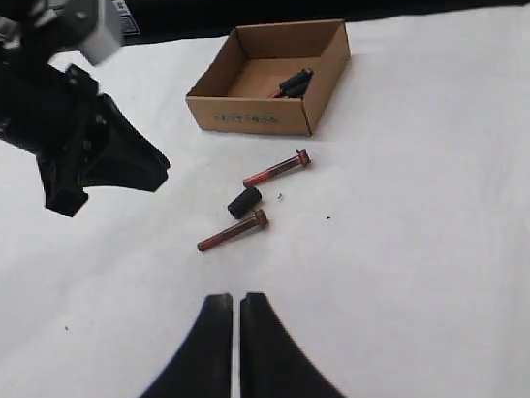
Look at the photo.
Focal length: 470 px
**Question:** What's the cardboard box's width (cm)? Tell me briefly.
**Answer:** The cardboard box measures 16.8 centimeters across.

**Question:** Between the bolts at (233, 233) and the cardboard box at (252, 117), what's the distance (cm)? Tell me briefly.
**Answer:** Straight-line distance, the bolts to the cardboard box: 14.7 centimeters.

**Question:** Which is closer to the camera if you compare the cardboard box and the bolts? Answer in a sentence.
**Answer:** Measured from the camera, the closer of the cardboard box and the bolts is the bolts.

